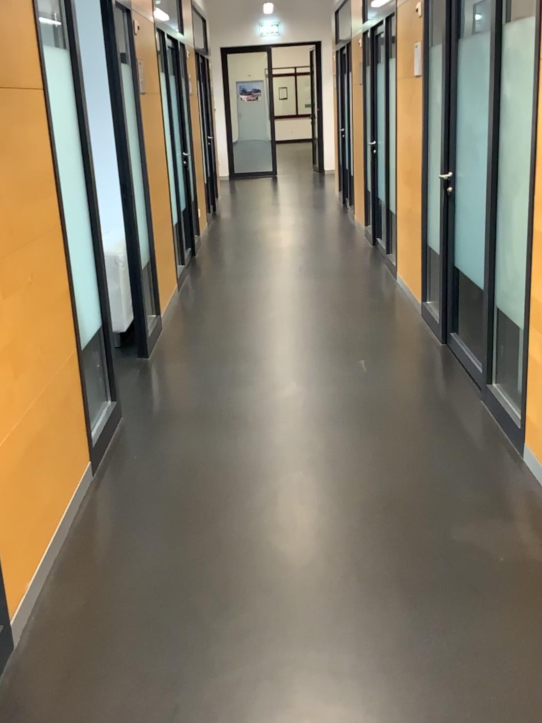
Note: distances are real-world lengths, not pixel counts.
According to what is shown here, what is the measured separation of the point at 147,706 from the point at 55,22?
2447 millimetres

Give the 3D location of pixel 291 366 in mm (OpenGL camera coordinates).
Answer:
(118, -25, -4507)

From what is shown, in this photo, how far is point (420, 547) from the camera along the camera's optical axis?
2719 millimetres

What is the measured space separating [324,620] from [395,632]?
0.68 ft

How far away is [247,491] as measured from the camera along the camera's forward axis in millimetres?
3157

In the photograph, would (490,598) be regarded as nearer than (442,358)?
Yes

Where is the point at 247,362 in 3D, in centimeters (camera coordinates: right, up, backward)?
(-14, 0, -460)

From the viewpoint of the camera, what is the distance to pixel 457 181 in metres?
4.07

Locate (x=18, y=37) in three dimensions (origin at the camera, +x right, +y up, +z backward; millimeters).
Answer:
(-817, 1046, -2452)

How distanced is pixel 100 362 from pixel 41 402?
1160 mm

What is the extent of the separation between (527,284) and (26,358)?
180 centimetres

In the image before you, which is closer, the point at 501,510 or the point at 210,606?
the point at 210,606

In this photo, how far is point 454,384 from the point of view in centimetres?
410

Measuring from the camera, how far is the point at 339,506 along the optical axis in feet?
9.86

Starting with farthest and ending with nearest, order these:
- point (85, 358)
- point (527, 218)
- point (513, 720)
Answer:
1. point (85, 358)
2. point (527, 218)
3. point (513, 720)

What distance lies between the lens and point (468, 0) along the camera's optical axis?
3827 millimetres

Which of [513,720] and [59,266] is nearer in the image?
[513,720]

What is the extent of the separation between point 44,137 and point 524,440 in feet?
7.05

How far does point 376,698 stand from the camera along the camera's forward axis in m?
2.08

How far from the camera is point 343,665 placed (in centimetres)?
220

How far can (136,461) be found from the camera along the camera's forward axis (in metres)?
3.44

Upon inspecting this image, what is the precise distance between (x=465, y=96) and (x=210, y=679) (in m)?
3.07

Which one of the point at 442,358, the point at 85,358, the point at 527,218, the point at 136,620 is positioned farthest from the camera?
the point at 442,358
